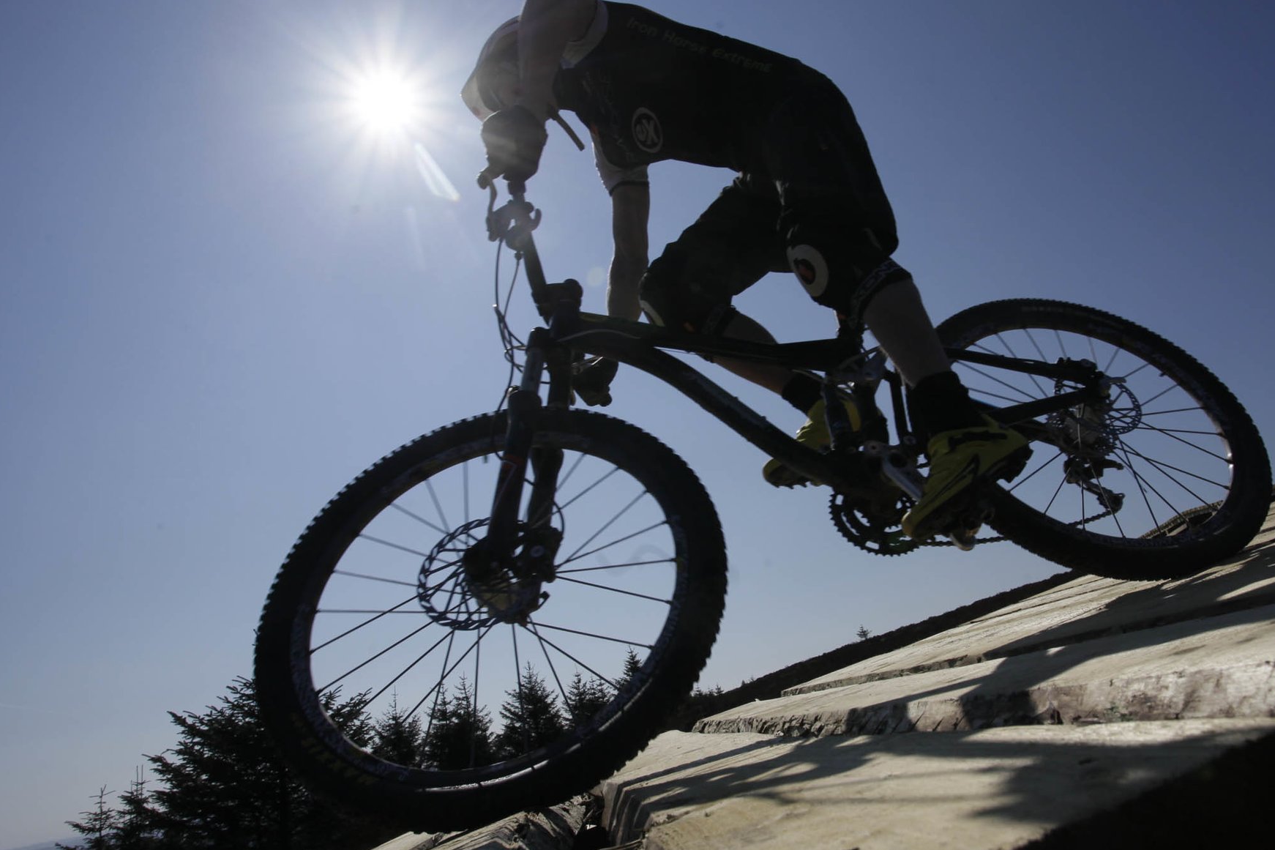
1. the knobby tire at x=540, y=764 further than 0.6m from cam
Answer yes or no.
Yes.
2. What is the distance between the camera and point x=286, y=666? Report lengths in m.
1.31m.
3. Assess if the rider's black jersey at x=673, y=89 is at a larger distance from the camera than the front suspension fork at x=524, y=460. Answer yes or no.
Yes.
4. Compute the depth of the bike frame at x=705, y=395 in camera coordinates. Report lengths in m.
1.56m.
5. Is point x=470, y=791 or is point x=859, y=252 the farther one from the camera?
Point x=859, y=252.
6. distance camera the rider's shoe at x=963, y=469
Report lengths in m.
1.47m.
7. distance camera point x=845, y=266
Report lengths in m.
1.60m.
